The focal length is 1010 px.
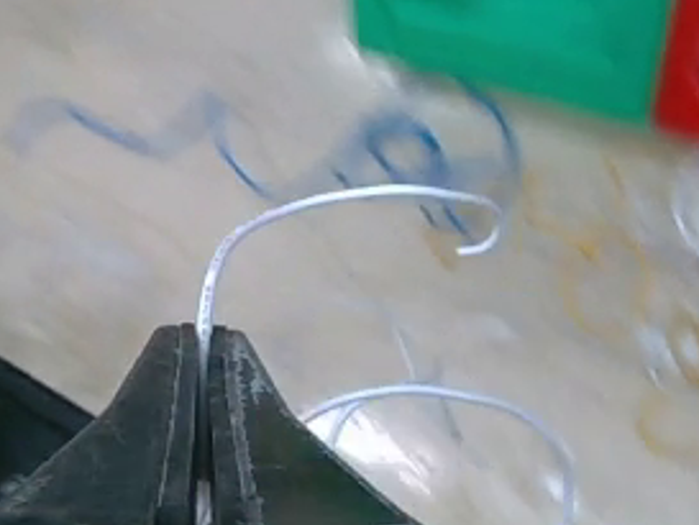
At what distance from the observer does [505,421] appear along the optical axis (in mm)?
417

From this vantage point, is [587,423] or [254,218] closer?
[587,423]

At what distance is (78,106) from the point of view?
50.5 centimetres

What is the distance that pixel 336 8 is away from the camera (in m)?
0.46

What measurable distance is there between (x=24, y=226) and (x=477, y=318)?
240mm

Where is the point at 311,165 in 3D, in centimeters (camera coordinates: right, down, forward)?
(-1.8, -4.4, 45.7)

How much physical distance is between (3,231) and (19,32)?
10.9 centimetres

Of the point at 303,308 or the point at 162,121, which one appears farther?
the point at 162,121

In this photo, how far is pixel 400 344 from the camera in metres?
0.43

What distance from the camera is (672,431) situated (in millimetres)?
396

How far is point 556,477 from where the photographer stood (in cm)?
40.8

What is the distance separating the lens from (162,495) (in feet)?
0.27

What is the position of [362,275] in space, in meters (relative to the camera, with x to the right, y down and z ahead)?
(0.005, 0.005, 0.443)

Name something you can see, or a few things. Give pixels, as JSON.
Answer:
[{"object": "thin white wire", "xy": [364, 193]}]

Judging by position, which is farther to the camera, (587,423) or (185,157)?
(185,157)

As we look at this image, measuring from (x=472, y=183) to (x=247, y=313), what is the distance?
11.7 centimetres

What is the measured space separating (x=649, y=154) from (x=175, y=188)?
0.21 meters

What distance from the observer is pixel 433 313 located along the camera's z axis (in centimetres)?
43.1
